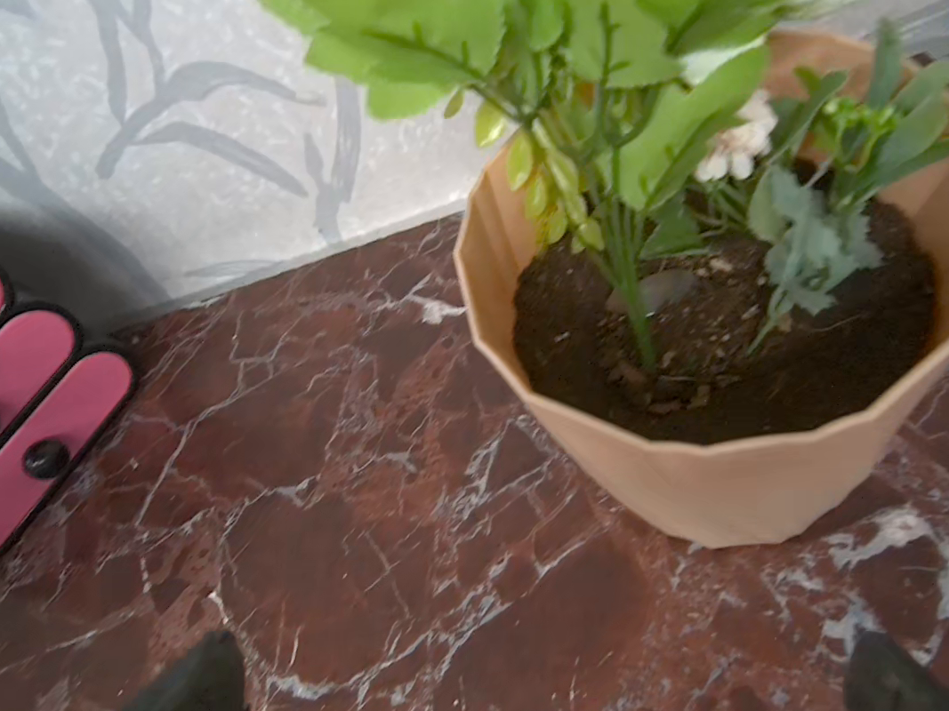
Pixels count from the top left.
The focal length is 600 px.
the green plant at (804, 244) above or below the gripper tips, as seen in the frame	above
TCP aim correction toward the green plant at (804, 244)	9.6 centimetres to the right and 1.1 centimetres up
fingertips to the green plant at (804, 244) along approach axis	14.7 centimetres
